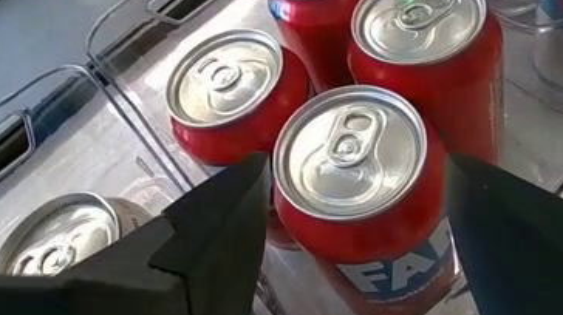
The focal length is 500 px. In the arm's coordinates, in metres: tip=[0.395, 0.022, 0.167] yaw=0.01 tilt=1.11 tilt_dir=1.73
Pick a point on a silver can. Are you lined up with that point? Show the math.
Silver can: pixel (79, 223)
Where the gripper would land if it went straight down: below the image
Gap right in the image ~ -0.120 m
Gap up in the image ~ 0.030 m
Image right, in the arm's axes = (cos(yaw), sin(yaw)) = (cos(0.01), sin(0.01)) = (1.000, 0.010)
Image up, in the arm's axes = (-sin(yaw), cos(yaw)) = (-0.010, 1.000)
Move = gap right * image right + gap up * image up = -0.120 * (1.000, 0.010) + 0.030 * (-0.010, 1.000) = (-0.120, 0.029) m
New position = tip + move = (0.395, 0.022) + (-0.120, 0.029) = (0.275, 0.051) m
Length of the move = sqrt((-0.120)**2 + 0.029**2) = 0.123 m
Lined up (within 0.02 m)? 0.123 >= 0.02, so no
